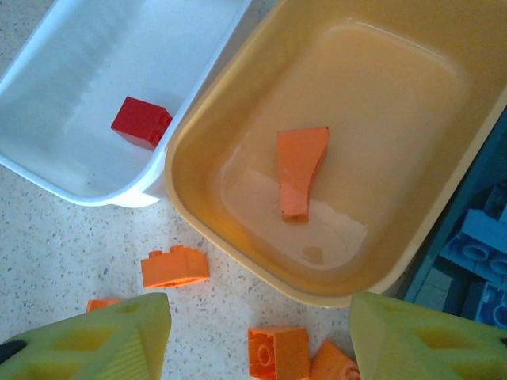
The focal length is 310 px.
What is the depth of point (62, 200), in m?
0.286
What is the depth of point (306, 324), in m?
0.226
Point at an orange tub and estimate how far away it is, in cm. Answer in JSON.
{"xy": [396, 111], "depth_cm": 25.2}
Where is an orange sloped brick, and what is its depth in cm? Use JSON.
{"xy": [301, 169], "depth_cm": 22.0}
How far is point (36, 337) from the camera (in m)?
0.065
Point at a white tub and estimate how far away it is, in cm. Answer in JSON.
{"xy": [104, 55], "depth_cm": 31.0}
